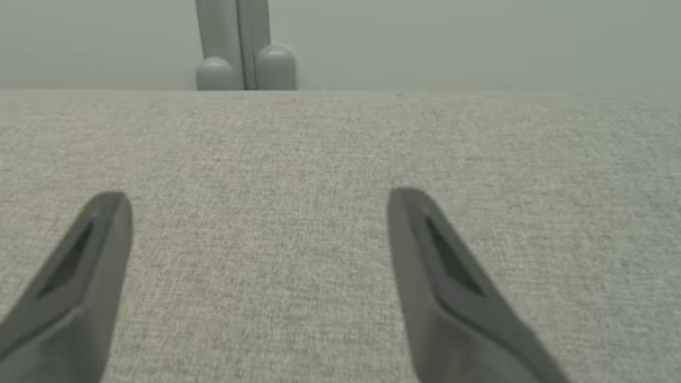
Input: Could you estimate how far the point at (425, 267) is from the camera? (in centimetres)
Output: approximately 8.9 cm
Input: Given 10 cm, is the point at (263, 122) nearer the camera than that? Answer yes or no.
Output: no
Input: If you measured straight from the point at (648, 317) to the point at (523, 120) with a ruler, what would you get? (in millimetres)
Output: approximately 109 mm
